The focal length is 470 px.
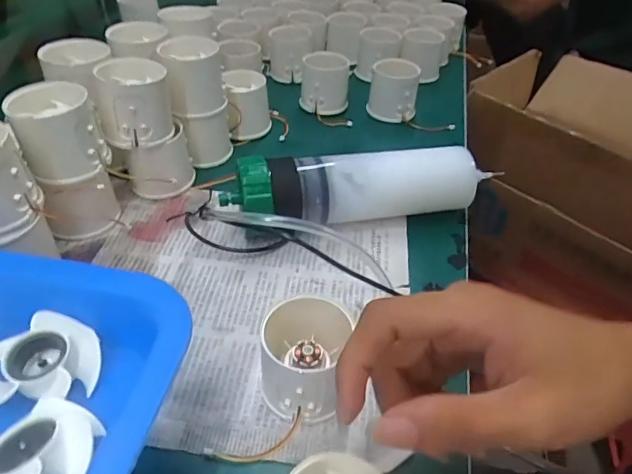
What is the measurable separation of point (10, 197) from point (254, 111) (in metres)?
0.240

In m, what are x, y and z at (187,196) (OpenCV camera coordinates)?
(-0.110, -0.035, 0.412)

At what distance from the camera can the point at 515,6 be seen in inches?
30.09

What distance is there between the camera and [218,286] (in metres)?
0.338

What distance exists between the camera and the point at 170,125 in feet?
1.269

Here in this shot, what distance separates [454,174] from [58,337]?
308mm

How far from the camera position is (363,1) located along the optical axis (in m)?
0.669

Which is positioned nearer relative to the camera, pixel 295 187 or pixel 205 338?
pixel 205 338

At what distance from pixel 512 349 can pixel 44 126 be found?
0.305 metres

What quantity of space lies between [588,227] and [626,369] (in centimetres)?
42.9

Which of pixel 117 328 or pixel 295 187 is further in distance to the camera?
pixel 295 187

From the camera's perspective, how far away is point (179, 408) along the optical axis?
0.273 metres

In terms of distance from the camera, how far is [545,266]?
2.059 ft

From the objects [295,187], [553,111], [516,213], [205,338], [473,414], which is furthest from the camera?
[553,111]

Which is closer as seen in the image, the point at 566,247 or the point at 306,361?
the point at 306,361

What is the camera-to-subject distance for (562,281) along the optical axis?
2.018 ft

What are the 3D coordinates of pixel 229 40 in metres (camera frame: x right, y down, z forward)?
(-0.098, -0.224, 0.542)

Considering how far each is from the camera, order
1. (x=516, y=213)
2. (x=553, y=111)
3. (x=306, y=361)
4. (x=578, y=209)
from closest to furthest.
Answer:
(x=306, y=361) → (x=578, y=209) → (x=516, y=213) → (x=553, y=111)

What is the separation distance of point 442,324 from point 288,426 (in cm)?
13.2

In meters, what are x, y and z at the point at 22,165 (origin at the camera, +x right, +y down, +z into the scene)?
(-0.178, -0.044, 0.293)

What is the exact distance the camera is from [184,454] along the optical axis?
254 mm

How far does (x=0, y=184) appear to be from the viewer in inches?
11.19

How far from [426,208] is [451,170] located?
0.126 ft
